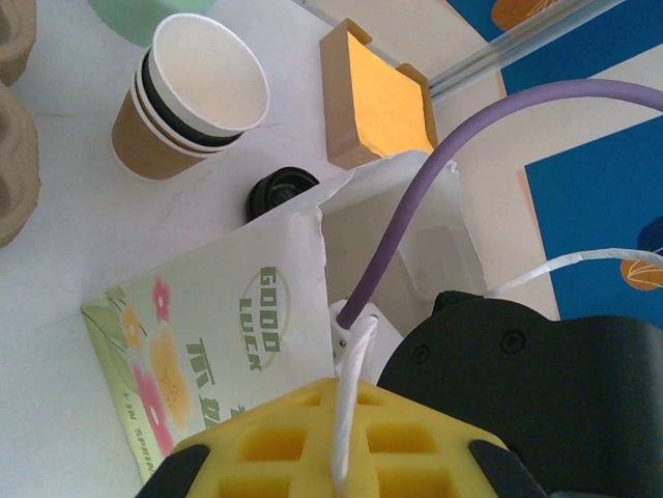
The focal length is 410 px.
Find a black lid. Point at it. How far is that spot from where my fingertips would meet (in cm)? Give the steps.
Where the fingertips would meet: at (338, 400), depth ~ 9.4 cm
Black lid: at (286, 182), depth ~ 43.3 cm
Forward = object depth - fingertip depth = 43.3 - 9.4 = 33.9 cm
Right of the fingertips ~ -5.0 cm
Down from the fingertips ~ -10.5 cm
Distance = sqrt(forward**2 + right**2 + down**2) = sqrt(33.9**2 + (-5.0)**2 + (-10.5)**2) = 35.8 cm
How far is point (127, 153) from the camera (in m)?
0.329
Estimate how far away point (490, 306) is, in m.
0.111
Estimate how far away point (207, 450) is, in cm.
6.2
